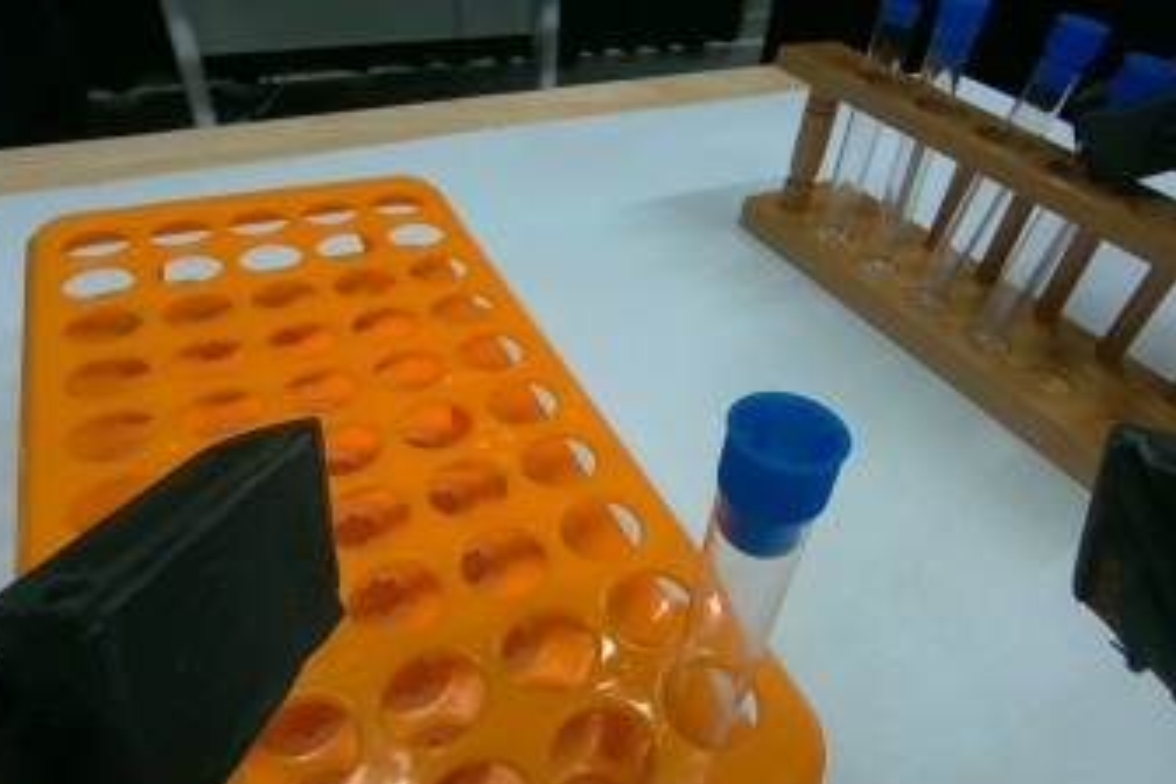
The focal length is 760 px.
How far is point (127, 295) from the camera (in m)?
0.209
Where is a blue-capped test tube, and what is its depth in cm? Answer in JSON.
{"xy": [785, 449], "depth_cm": 10.1}
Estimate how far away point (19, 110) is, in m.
1.403
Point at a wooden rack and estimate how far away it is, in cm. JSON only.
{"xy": [1062, 386], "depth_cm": 28.6}
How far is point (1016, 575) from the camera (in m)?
0.234
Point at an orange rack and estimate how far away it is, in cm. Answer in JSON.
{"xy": [232, 313], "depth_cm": 20.9}
